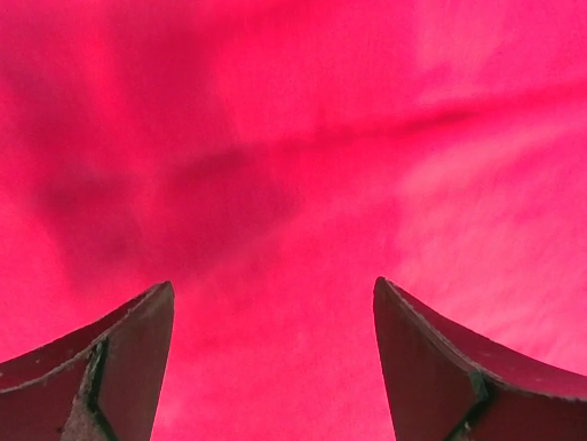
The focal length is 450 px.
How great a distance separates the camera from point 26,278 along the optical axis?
152 millimetres

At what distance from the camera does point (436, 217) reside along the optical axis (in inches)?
7.37

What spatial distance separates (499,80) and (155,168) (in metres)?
0.131

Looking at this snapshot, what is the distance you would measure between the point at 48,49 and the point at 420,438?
0.482 feet

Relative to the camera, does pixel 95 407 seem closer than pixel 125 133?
Yes

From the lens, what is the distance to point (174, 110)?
0.481 ft

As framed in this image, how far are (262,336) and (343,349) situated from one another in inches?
1.51

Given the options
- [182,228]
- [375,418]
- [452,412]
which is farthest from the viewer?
[375,418]

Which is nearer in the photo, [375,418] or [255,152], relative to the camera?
[255,152]

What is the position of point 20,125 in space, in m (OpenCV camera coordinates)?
(-0.085, -0.030, 0.137)

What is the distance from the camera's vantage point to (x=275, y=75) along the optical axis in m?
0.151

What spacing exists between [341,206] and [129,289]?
85mm

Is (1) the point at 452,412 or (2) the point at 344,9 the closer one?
(1) the point at 452,412

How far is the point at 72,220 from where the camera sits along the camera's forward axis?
15.0cm

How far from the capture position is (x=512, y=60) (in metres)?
0.170

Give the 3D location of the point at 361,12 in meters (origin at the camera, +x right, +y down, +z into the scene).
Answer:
(0.022, -0.069, 0.151)

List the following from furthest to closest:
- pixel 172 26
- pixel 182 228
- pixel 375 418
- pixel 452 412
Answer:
1. pixel 375 418
2. pixel 182 228
3. pixel 172 26
4. pixel 452 412

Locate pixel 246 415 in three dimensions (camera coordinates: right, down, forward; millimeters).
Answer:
(-21, 86, 193)

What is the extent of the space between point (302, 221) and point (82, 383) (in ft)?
0.348

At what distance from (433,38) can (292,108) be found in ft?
0.183

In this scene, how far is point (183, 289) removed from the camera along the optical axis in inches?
6.59

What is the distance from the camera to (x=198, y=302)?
17.1 cm

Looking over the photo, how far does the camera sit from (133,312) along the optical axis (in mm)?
110
